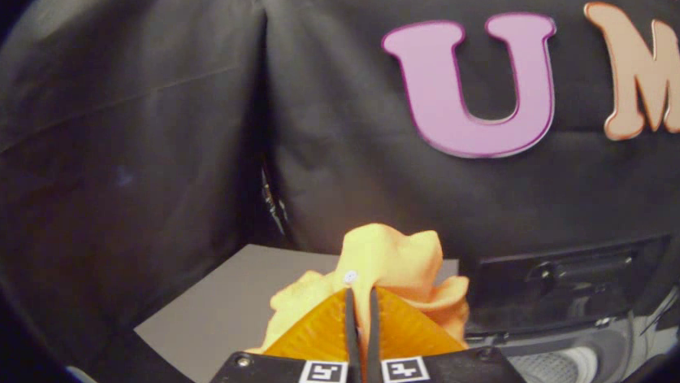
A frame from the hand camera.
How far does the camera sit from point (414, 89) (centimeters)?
41.6
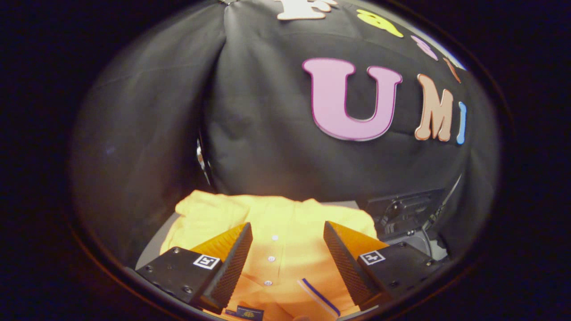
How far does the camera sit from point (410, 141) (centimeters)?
38.1
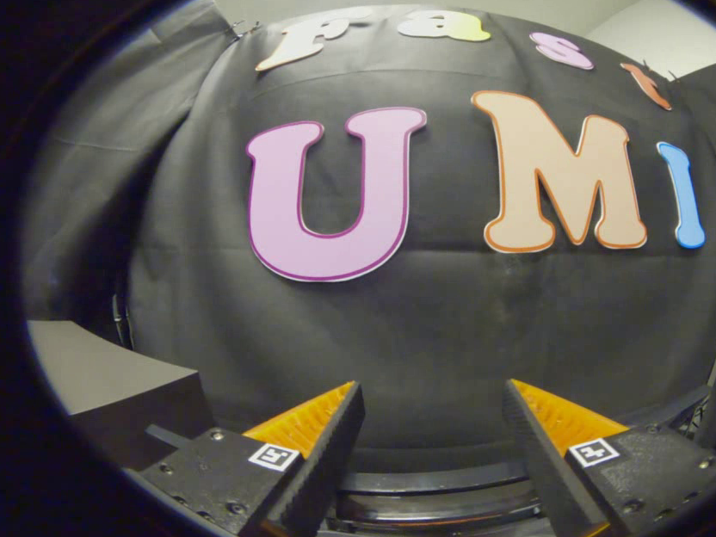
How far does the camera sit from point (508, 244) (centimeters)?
27.3
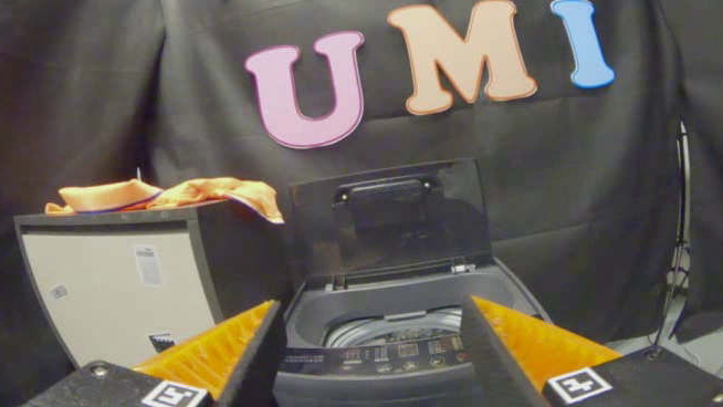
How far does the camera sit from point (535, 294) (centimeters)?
92.1
